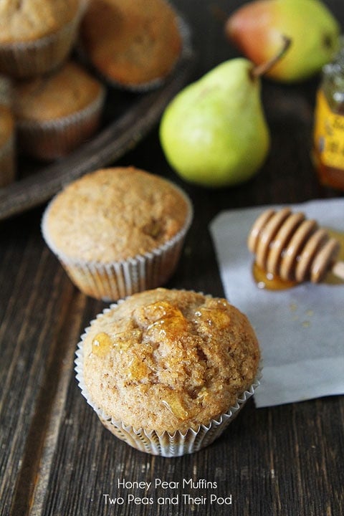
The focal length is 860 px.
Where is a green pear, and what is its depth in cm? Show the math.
Pixel: (217, 127)
Edge pixels: (197, 183), (240, 57)
Size in the image = sqrt((240 - 197)^2 + (183 - 57)^2) = 133 px
Real size ≈ 7.2 cm
Distance from the camera = focal length * real size / size in the image = 860 * 7.2 / 133 = 46.6 cm
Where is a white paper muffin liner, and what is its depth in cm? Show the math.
Pixel: (162, 438)
Edge pixels: (82, 393), (221, 433)
Size in the image = sqrt((221 - 82)^2 + (433 - 393)^2) = 145 px
Real size ≈ 5.9 cm
Distance from the camera = focal length * real size / size in the image = 860 * 5.9 / 145 = 35.0 cm
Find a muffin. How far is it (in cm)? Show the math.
Pixel: (168, 368)
Edge pixels: (79, 383), (259, 355)
Size in the image = sqrt((259 - 79)^2 + (383 - 355)^2) = 182 px
Real size ≈ 7.4 cm
Distance from the camera = focal length * real size / size in the image = 860 * 7.4 / 182 = 35.0 cm
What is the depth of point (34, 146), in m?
0.509
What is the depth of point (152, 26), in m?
0.504
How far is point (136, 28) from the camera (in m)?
0.498
